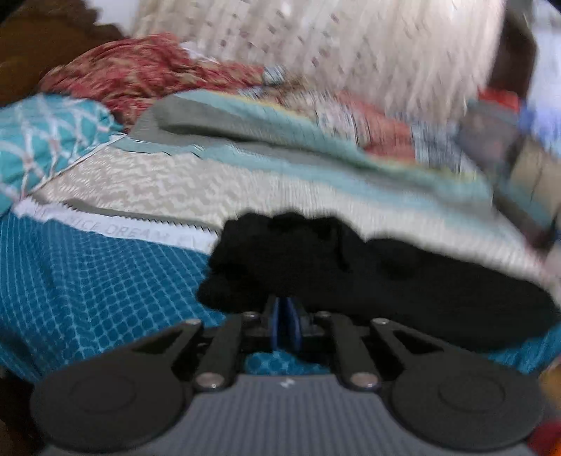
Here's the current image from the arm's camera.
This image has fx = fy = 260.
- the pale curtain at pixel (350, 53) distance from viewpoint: 1.095 m.
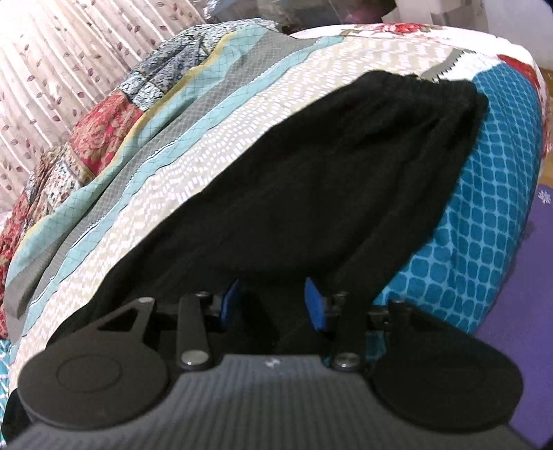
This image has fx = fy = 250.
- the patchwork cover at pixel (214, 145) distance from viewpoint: 0.350 m.
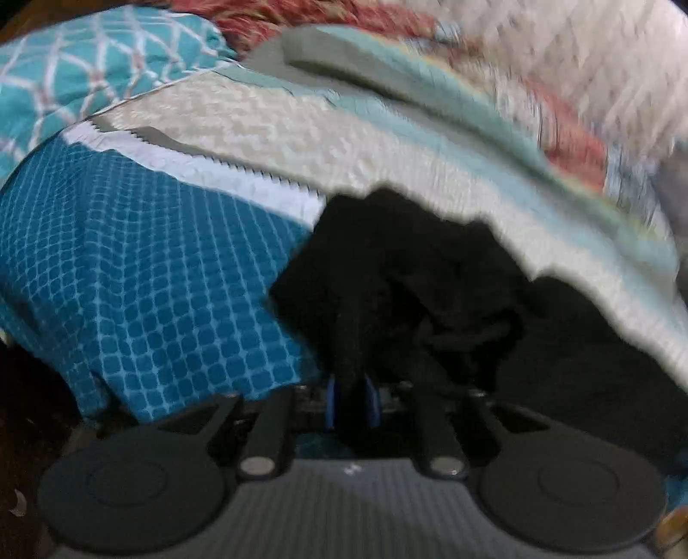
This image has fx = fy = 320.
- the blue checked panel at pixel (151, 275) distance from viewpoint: 0.172 m.
